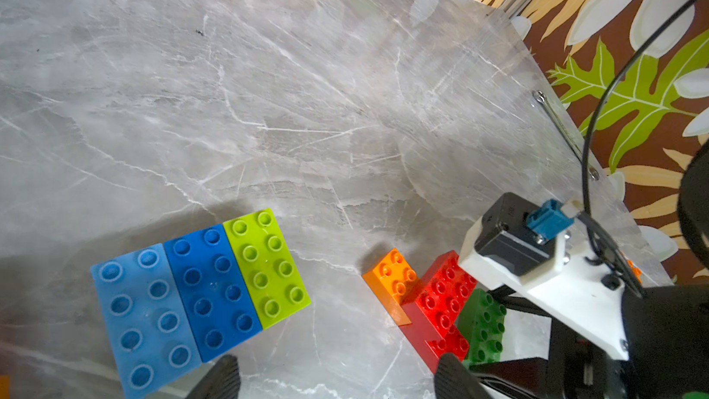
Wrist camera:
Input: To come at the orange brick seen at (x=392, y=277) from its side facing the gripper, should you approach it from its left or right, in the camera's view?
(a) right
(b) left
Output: b
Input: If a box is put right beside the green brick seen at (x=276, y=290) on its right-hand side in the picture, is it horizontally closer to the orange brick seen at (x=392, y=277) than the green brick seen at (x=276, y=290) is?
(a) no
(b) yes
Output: b
